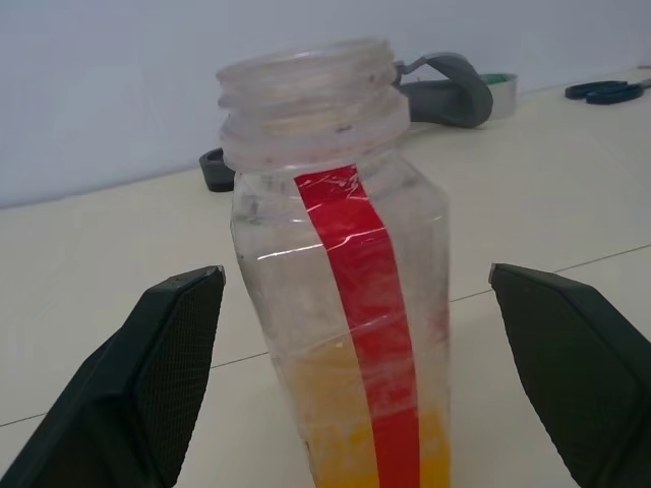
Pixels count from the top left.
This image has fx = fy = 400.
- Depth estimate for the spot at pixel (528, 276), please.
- roughly 8.6 cm
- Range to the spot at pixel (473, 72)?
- roughly 45.3 cm
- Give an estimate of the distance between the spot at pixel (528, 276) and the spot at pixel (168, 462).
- roughly 7.9 cm
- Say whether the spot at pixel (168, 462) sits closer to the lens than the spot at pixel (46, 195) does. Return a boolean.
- true
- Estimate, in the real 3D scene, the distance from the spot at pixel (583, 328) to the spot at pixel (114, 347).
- roughly 7.7 cm
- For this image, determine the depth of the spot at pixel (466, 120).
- roughly 47.8 cm
